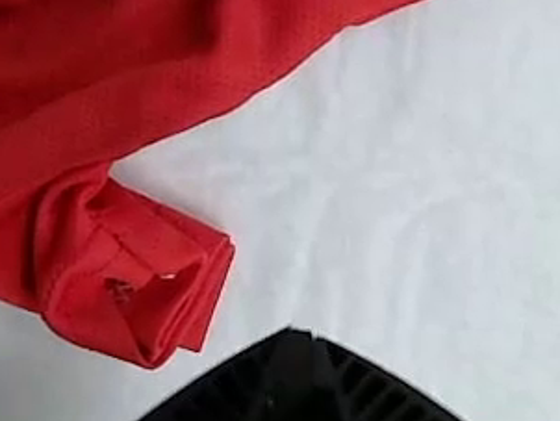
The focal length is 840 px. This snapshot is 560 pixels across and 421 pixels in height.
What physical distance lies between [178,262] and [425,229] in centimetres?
5.6

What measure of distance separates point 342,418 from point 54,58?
0.096m

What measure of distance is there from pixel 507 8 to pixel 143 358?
0.105 m

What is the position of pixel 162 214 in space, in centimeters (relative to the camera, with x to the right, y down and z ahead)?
(-2.5, 0.1, 18.3)

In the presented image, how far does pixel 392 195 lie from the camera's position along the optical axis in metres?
0.186

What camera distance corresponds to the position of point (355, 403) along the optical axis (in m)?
0.116

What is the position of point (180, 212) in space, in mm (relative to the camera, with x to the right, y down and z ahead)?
(-22, 0, 192)

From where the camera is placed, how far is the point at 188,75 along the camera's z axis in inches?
6.24

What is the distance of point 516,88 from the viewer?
0.176 meters

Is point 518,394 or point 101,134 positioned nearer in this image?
point 101,134

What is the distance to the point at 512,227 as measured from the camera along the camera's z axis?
185 mm

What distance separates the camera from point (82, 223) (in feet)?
0.548

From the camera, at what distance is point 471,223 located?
0.186 meters

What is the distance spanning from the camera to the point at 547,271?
0.617 feet

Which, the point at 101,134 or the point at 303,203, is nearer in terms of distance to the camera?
the point at 101,134

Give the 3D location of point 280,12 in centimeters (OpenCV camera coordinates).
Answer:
(0.0, -3.7, 15.8)

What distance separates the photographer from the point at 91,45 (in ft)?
0.551

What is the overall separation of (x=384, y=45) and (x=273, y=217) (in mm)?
46

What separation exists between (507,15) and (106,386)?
0.420ft

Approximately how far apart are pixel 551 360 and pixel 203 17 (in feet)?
0.369

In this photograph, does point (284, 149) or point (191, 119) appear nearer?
point (191, 119)
